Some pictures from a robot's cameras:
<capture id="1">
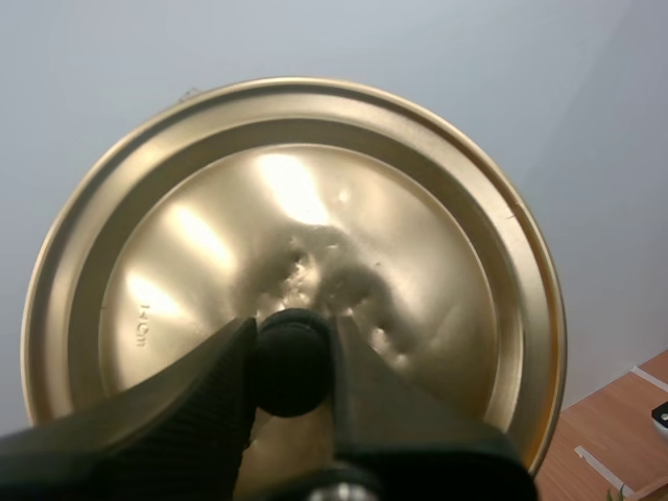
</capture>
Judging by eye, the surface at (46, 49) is three hundred forty-two millimetres from the camera.
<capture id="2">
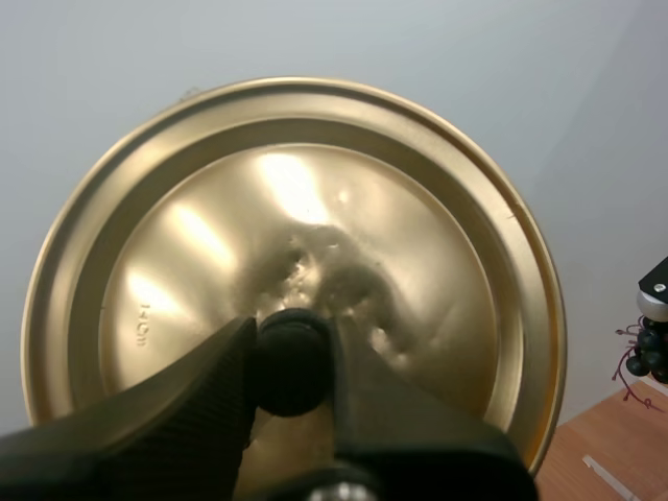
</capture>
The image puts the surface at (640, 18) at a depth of four hundred seventy-nine millimetres.
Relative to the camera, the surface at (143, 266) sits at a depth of one hundred fifty-two millimetres.
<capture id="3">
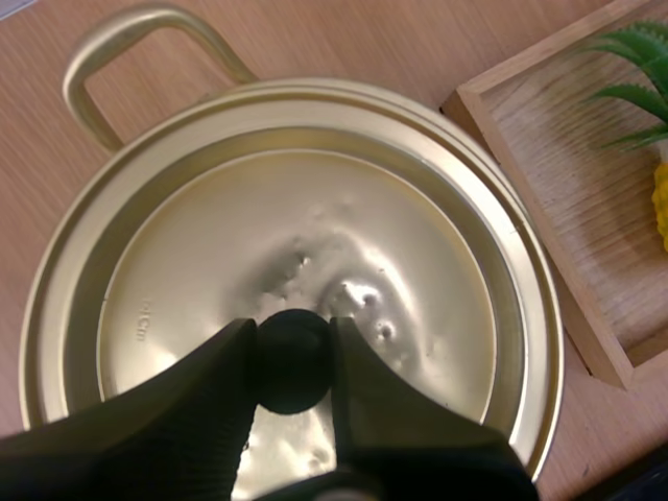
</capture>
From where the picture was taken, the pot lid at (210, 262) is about one hundred forty-three millimetres away.
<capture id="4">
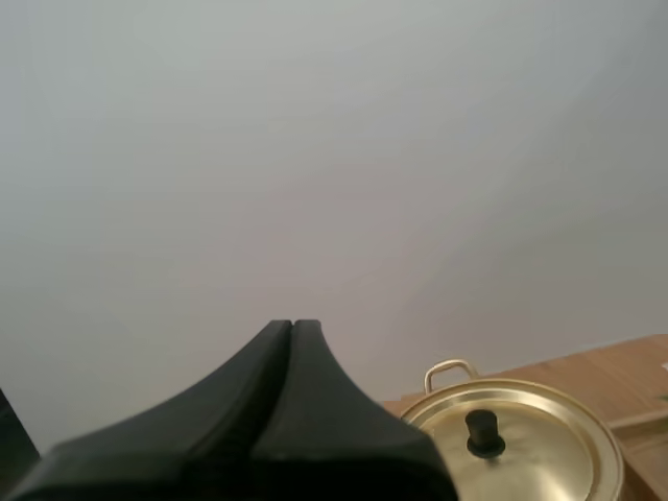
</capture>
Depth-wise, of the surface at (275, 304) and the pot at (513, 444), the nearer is the pot at (513, 444).
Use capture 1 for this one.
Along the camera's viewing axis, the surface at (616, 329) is five hundred ninety-six millimetres out.
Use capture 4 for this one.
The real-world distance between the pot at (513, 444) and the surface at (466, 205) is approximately two hundred sixty-one millimetres.
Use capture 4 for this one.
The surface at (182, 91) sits four hundred forty-five millimetres from the camera.
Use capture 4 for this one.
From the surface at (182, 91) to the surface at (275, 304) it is two hundred sixty-six millimetres.
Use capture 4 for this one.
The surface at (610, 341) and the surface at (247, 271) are four hundred sixty-one millimetres apart.
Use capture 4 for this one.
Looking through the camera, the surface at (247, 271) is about four hundred ninety-two millimetres away.
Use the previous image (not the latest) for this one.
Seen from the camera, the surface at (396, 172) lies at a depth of one hundred forty millimetres.
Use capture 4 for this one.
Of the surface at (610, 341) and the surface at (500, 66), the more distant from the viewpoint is the surface at (610, 341).
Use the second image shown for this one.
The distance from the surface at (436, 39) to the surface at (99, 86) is three hundred thirty-one millimetres.
